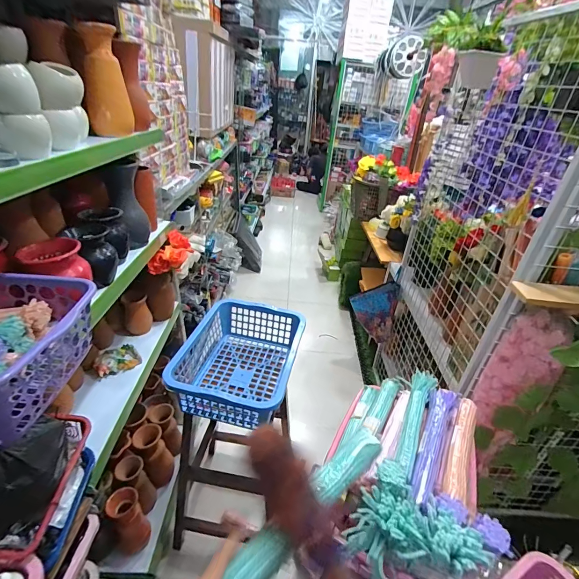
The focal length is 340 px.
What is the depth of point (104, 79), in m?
0.90
